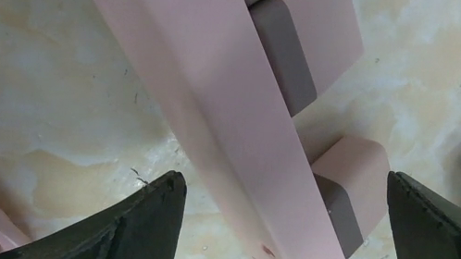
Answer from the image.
With respect to the fingers, the pink socket strip at column 205, row 81 is located on the left.
From where the picture was taken, the pink socket strip at column 205, row 81 is about 4.5 inches away.
